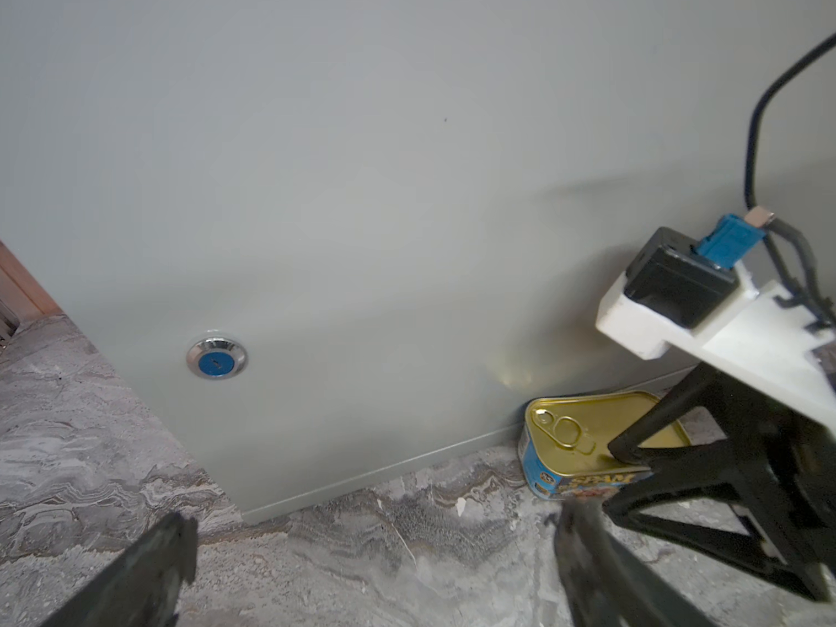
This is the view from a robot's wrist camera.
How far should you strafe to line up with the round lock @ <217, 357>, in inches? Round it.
3 inches left

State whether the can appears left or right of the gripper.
Right

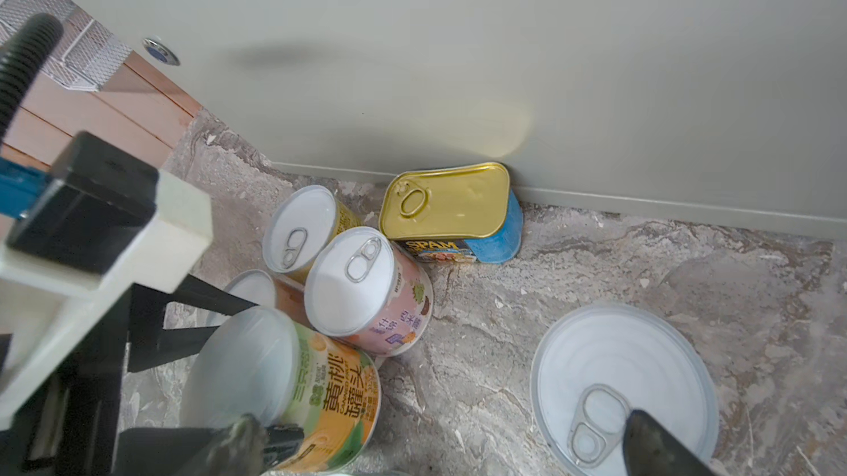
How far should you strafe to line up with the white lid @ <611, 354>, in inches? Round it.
3 inches right

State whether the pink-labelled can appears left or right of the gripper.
Left

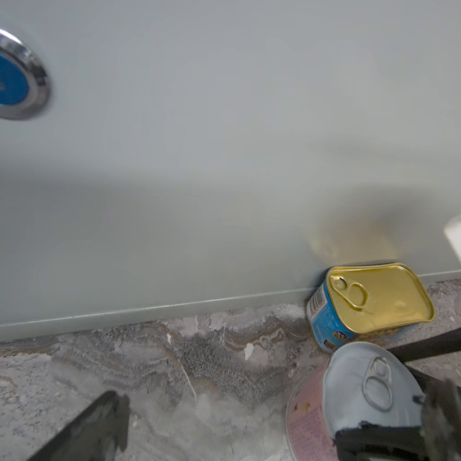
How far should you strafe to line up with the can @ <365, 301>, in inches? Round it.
3 inches right

